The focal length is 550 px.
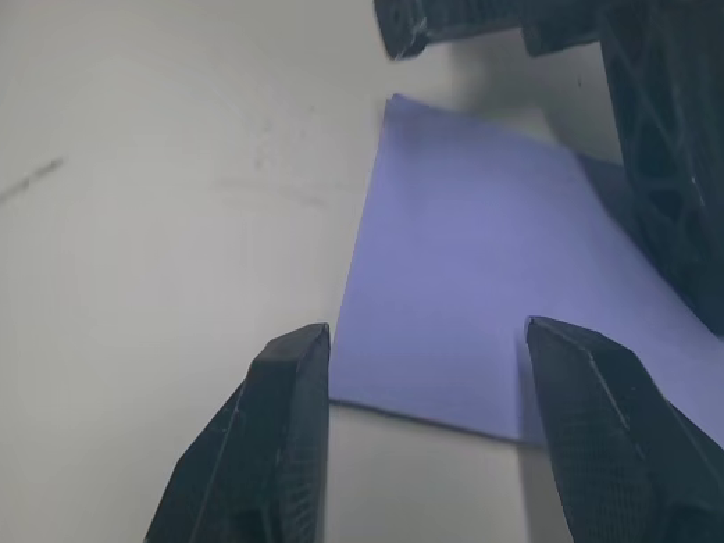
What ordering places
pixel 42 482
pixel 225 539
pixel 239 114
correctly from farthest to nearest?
pixel 239 114, pixel 42 482, pixel 225 539

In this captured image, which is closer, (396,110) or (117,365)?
(117,365)

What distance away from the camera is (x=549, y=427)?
83 mm

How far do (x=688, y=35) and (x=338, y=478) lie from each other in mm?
97

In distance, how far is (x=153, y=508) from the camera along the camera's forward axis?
0.279ft

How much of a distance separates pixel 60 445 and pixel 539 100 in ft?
0.418

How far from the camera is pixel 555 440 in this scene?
81 mm

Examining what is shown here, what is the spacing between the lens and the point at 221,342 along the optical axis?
0.316ft

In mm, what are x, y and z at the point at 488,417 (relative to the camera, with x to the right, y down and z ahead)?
(23, 27, 98)

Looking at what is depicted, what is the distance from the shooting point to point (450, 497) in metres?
0.091

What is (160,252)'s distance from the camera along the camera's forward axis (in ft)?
0.334

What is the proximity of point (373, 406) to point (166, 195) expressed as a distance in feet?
0.185

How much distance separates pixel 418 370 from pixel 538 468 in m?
0.028

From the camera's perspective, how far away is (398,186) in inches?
4.69

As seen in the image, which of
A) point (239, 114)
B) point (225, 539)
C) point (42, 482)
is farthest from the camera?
point (239, 114)

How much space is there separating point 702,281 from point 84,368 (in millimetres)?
118

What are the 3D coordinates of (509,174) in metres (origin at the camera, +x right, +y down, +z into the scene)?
(0.035, -0.023, 0.126)

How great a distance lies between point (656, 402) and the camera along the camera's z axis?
0.066 m

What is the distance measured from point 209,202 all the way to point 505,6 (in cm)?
6.8

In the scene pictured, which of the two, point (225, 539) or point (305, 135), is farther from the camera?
point (305, 135)

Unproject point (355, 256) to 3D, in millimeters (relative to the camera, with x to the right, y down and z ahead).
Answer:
(-1, -3, 109)

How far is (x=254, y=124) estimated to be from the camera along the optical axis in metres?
0.116

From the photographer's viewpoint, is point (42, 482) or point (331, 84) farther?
point (331, 84)
